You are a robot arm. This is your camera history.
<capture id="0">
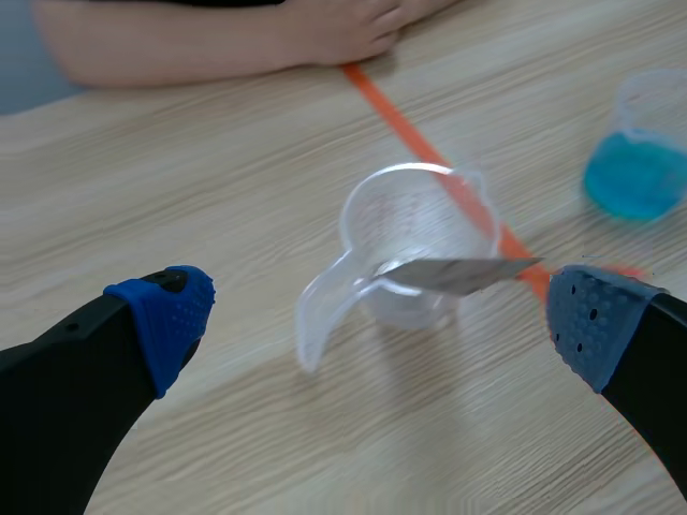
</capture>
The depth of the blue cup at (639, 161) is 31.2 centimetres.
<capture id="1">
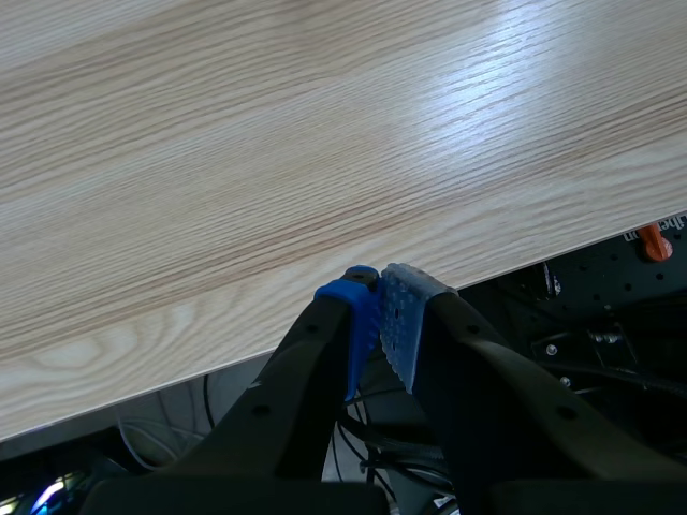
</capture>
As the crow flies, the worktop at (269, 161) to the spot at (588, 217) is 15.3 centimetres.
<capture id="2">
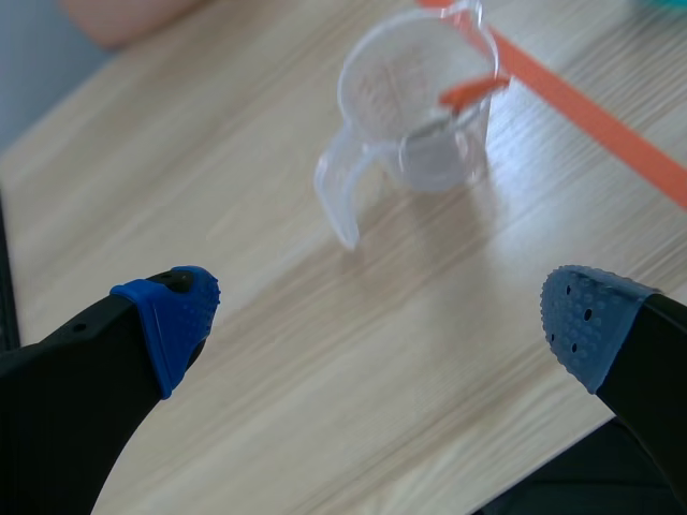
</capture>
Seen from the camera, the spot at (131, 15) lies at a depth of 45.9 centimetres.
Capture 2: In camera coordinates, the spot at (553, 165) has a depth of 28.8 centimetres.
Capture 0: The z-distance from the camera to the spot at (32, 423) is 6.3 centimetres.
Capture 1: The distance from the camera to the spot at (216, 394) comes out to 90.1 centimetres.
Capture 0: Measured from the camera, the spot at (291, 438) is 27.1 centimetres away.
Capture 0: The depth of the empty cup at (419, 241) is 32.9 centimetres.
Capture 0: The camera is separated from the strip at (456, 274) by 21.1 centimetres.
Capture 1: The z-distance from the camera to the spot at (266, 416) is 6.6 centimetres.
